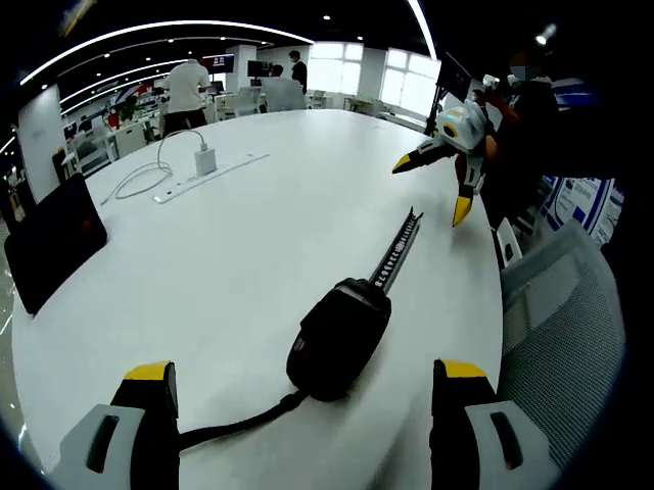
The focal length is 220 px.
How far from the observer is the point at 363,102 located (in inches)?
148.02

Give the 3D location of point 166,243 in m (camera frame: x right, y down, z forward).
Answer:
(-0.209, -0.023, 0.257)

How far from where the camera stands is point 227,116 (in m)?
2.740

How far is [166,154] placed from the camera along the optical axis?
0.525m

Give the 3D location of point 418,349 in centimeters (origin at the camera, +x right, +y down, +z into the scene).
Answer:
(10.7, 9.2, 19.0)

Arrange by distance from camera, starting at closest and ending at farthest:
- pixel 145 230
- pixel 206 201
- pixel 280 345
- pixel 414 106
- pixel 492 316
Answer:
1. pixel 280 345
2. pixel 492 316
3. pixel 145 230
4. pixel 206 201
5. pixel 414 106

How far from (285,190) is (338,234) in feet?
0.477

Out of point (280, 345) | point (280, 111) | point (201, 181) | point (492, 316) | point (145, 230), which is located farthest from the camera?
point (280, 111)

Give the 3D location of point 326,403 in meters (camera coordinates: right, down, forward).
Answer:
(0.010, 0.119, 0.151)

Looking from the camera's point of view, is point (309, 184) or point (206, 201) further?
point (309, 184)

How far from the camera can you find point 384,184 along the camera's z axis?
450 mm

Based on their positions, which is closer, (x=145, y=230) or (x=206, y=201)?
(x=145, y=230)

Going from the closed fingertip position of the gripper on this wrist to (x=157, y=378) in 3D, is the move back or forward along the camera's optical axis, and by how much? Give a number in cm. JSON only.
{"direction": "back", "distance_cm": 4.8}

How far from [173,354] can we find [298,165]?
44.4 cm

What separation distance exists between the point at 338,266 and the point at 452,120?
290 mm

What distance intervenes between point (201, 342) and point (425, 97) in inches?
230.28

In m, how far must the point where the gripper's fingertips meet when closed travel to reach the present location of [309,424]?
0.076

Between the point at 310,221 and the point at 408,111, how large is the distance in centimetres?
561.2

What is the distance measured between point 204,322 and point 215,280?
0.053 meters

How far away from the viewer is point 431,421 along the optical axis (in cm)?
13.6

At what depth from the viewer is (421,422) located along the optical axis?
13.7cm

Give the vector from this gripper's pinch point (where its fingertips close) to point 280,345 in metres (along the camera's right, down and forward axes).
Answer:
(-0.034, 0.019, 0.069)

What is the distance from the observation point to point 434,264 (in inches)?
11.04

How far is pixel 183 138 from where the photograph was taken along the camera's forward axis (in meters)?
0.674

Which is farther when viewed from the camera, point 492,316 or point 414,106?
point 414,106

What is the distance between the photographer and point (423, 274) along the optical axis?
26.5 centimetres

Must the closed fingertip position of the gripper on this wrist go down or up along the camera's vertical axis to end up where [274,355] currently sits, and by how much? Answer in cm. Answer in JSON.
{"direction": "down", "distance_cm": 2.7}
